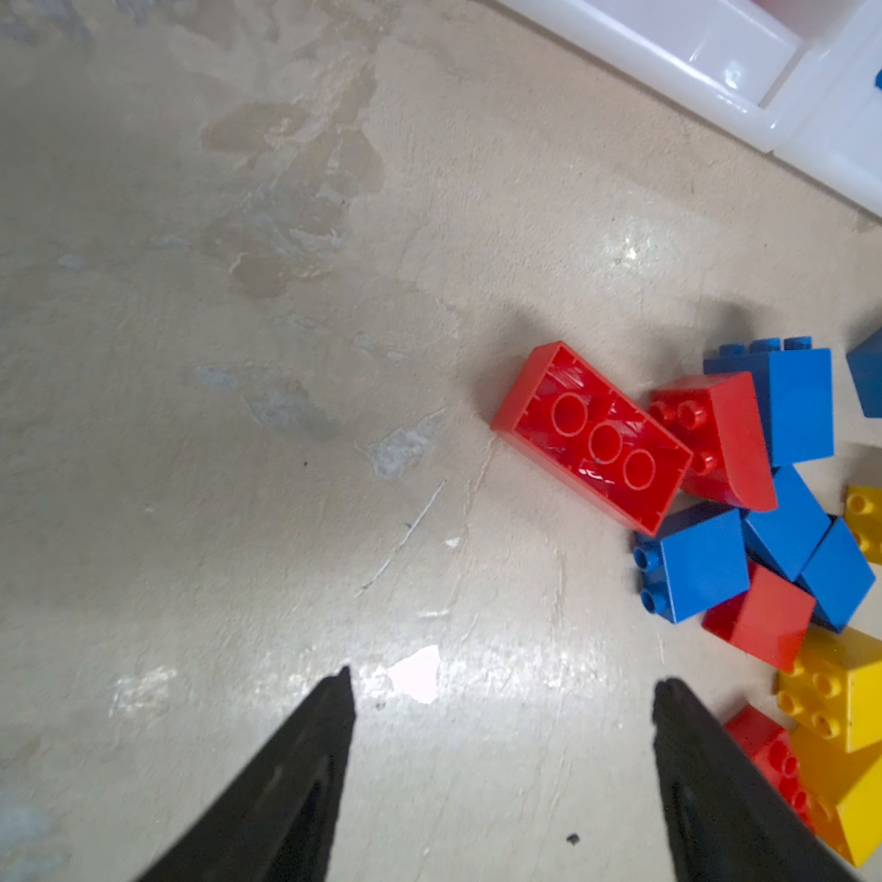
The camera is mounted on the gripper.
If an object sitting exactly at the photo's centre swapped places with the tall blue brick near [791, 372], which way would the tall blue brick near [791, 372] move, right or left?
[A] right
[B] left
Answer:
B
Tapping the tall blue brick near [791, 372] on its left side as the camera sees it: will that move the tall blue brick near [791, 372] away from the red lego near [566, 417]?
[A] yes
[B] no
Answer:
A
